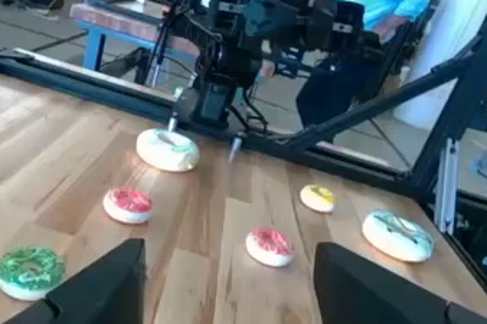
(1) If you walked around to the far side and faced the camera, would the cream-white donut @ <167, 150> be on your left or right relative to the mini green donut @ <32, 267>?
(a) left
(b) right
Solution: a
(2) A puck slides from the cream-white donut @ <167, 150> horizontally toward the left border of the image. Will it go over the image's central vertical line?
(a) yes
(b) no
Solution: b
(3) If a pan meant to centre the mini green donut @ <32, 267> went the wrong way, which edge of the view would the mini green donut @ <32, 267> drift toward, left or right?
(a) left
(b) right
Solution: a
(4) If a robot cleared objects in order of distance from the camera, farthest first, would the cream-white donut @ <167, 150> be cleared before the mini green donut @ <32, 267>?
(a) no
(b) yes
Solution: b
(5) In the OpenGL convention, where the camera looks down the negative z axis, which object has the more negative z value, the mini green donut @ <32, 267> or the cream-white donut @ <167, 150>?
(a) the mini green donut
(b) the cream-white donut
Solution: b
